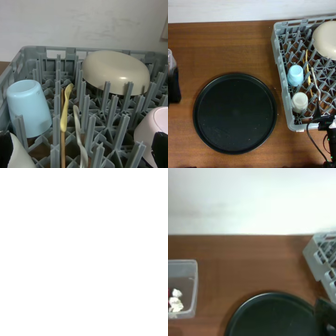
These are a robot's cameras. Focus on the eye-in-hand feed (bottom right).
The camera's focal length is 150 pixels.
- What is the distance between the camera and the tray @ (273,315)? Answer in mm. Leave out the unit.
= 537
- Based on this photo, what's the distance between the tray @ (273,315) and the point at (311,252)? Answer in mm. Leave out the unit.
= 317
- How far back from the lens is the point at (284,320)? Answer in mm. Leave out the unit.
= 530
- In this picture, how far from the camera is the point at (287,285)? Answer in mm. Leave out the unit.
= 618
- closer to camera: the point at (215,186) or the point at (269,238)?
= point at (215,186)
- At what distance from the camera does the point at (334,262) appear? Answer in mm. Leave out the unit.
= 716
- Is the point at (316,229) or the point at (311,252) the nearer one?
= point at (311,252)
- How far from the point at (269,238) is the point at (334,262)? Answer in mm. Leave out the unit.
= 314
